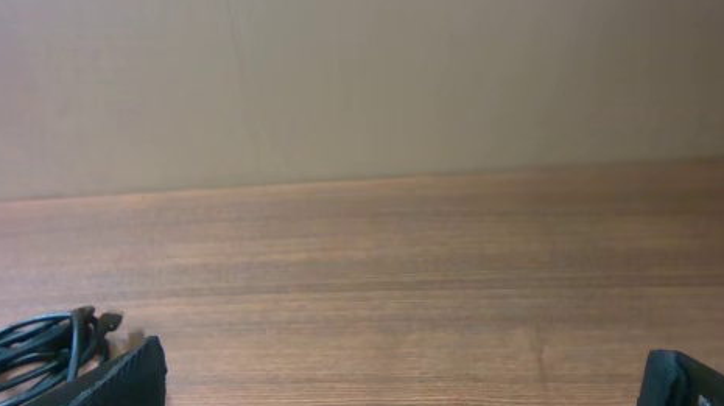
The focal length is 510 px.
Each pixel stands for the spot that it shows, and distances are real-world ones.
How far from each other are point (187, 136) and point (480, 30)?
37.8cm

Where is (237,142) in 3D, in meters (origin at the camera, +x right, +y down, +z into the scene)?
(-0.153, -0.076, 0.645)

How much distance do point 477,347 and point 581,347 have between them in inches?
2.83

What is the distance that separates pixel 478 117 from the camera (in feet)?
1.940

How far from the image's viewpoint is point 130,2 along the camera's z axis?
584mm

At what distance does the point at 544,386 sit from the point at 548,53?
38.2 centimetres

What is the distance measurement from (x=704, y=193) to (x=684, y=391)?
0.526 meters

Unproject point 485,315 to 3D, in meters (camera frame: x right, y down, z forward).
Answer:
(0.095, 0.086, 0.382)

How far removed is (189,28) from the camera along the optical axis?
58.8 centimetres

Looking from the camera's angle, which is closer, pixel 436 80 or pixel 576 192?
pixel 576 192

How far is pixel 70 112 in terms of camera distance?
2.149ft

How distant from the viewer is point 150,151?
2.183 feet

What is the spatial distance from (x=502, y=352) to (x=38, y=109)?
0.627 meters

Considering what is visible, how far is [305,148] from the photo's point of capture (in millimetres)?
636

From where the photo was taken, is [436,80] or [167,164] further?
[167,164]

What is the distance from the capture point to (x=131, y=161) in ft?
2.213

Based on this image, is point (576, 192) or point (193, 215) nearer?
point (576, 192)

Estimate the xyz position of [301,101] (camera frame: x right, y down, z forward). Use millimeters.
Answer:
(-71, -121, 610)

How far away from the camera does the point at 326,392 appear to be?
0.338m

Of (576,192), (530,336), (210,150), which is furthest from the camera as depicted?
(210,150)

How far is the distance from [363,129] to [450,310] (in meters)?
0.290

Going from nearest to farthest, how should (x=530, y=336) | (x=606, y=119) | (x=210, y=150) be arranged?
1. (x=530, y=336)
2. (x=606, y=119)
3. (x=210, y=150)

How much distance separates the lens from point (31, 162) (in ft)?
2.276
